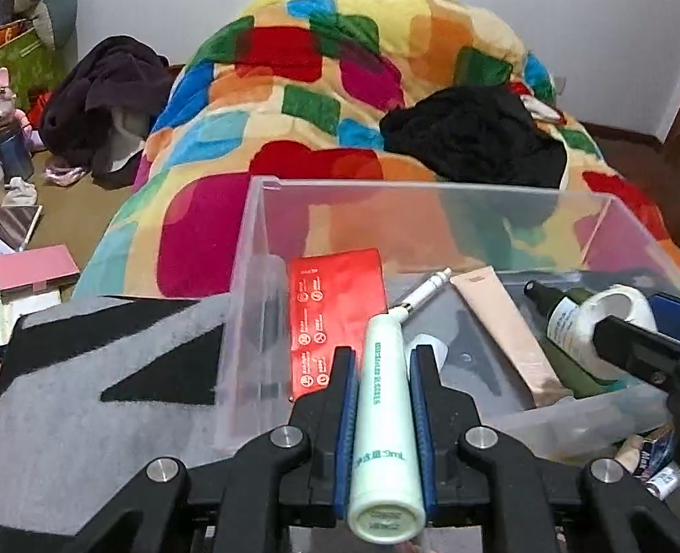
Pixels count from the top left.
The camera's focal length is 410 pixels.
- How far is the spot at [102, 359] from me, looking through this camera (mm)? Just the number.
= 213
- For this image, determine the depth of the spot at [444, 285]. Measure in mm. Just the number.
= 278
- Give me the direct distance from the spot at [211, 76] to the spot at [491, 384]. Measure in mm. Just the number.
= 657
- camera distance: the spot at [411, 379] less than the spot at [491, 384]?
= yes
